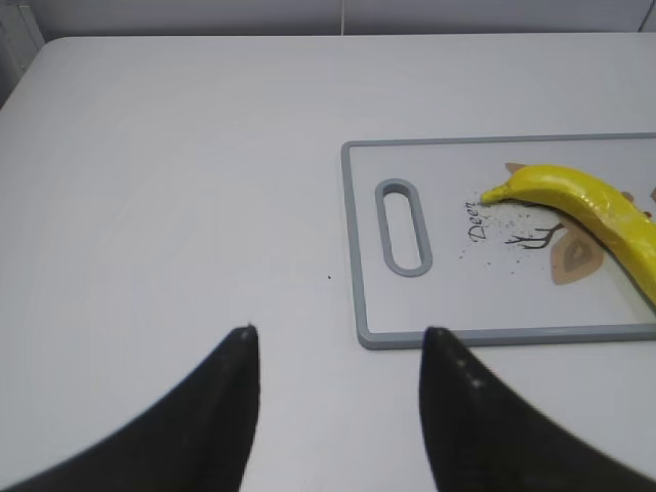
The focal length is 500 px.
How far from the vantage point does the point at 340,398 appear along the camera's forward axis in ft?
1.139

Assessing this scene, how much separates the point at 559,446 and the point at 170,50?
26.47 inches

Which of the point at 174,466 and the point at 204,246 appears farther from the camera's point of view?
the point at 204,246

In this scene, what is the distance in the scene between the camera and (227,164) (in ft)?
1.651

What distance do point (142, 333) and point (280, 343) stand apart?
104 millimetres

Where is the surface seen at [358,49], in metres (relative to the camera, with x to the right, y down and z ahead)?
(0.035, -0.230, 0.641)

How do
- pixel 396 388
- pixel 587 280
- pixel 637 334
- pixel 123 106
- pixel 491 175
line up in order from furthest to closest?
pixel 123 106, pixel 491 175, pixel 587 280, pixel 637 334, pixel 396 388

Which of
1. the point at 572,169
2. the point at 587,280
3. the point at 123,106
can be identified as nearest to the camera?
the point at 587,280

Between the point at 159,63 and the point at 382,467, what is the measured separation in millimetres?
531

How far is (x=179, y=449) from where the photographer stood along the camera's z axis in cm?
7.9

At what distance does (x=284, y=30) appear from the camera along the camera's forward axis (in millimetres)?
679

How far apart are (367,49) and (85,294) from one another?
44.0 centimetres

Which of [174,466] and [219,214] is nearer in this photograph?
[174,466]

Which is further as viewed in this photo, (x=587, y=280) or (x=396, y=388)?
(x=587, y=280)

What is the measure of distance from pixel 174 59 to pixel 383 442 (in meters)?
0.516

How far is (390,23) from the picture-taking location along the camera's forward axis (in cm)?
67.1

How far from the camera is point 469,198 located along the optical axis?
464 millimetres

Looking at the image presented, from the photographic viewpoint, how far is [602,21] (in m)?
0.664

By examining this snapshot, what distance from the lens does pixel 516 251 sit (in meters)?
0.423

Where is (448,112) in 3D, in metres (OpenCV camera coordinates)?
(0.129, -0.131, 0.554)

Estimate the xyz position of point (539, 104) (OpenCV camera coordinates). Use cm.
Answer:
(23.1, -14.0, 56.0)

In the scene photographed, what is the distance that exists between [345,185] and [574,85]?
31.0 centimetres

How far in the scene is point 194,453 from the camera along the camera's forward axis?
0.085 m
